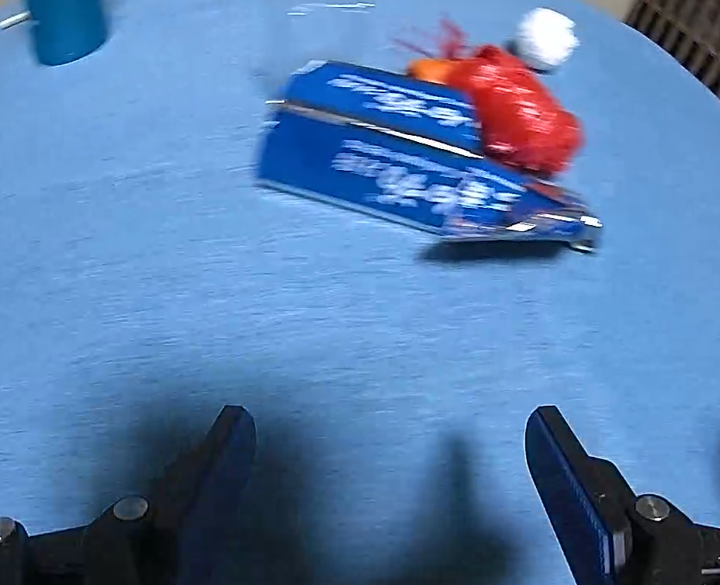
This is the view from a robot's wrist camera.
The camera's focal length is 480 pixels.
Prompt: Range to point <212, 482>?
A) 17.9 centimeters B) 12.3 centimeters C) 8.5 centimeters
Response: C

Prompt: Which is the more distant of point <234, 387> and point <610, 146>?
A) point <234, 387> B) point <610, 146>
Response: B

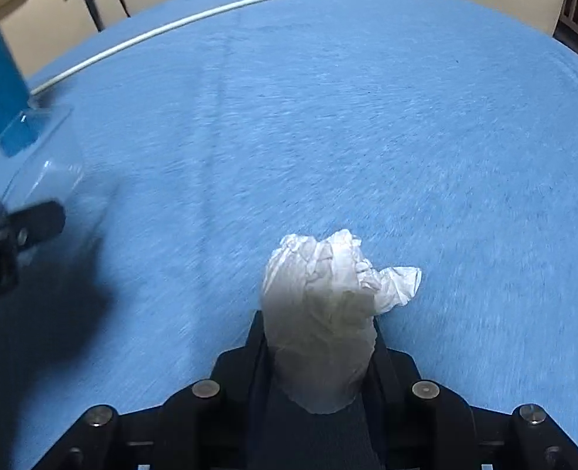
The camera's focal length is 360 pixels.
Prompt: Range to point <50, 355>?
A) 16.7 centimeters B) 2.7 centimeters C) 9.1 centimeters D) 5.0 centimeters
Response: A

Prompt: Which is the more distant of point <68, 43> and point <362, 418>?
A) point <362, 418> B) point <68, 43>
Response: B

